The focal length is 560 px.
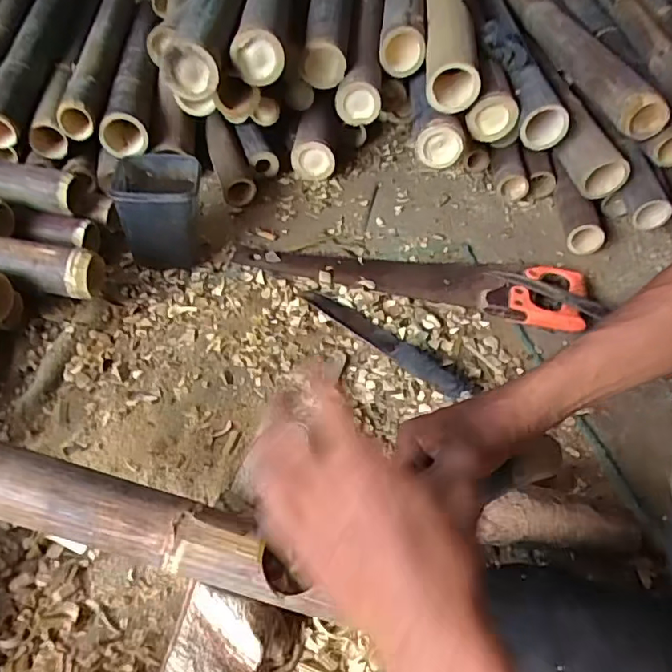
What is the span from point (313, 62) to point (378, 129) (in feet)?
0.808

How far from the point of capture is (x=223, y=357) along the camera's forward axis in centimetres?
69.1

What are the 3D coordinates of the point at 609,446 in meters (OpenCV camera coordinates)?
(0.321, 0.129, 0.665)

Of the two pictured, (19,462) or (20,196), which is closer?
(19,462)

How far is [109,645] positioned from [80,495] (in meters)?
0.144

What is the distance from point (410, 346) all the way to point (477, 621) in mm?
487

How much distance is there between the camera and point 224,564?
44.5 centimetres

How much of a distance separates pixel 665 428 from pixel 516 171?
0.454 m

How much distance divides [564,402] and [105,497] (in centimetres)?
36.5

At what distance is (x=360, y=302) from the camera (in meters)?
0.775

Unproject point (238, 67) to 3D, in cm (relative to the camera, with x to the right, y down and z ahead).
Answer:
(-13.6, -37.3, 78.5)

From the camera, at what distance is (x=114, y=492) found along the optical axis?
0.453m

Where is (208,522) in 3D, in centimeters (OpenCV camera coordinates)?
(-10.5, 15.4, 45.7)

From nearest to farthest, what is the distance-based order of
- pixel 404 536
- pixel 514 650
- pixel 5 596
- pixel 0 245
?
pixel 404 536 < pixel 514 650 < pixel 5 596 < pixel 0 245

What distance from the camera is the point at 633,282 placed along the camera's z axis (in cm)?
85.8

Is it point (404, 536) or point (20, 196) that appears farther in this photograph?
point (20, 196)

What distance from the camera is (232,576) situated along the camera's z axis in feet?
1.466

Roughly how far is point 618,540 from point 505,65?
73.9cm

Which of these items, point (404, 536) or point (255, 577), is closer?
point (404, 536)

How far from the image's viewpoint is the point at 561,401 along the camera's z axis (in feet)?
1.350

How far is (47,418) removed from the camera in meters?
0.610

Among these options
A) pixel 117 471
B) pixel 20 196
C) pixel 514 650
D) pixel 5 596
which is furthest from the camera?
pixel 20 196

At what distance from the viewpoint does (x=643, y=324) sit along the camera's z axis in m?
0.408
